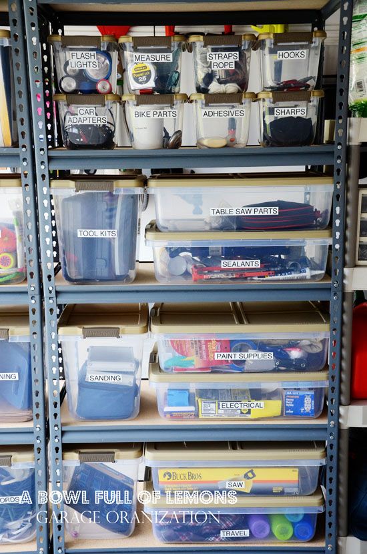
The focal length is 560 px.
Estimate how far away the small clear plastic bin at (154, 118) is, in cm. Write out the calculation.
Edges: (122, 99), (187, 99)
Real span ≈ 17.7 cm
Span in pixels = 187 - 122 = 65 px
Distance from the camera = focal length · real span / span in pixels = 560 · 17.7 / 65 = 152.5 cm
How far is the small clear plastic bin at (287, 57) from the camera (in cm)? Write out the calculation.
Edges: (257, 42), (323, 42)
Real span ≈ 17.8 cm
Span in pixels = 323 - 257 = 66 px
Distance from the camera = focal length · real span / span in pixels = 560 · 17.8 / 66 = 151.0 cm
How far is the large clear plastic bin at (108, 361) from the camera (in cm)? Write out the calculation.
Edges: (102, 304), (102, 421)
Real span ≈ 34.4 cm
Span in pixels = 421 - 304 = 117 px
Distance from the camera = focal length · real span / span in pixels = 560 · 34.4 / 117 = 164.6 cm
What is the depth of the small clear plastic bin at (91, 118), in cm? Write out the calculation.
Edges: (54, 99), (120, 99)
Real span ≈ 18.1 cm
Span in pixels = 120 - 54 = 66 px
Distance from the camera = focal length · real span / span in pixels = 560 · 18.1 / 66 = 153.6 cm
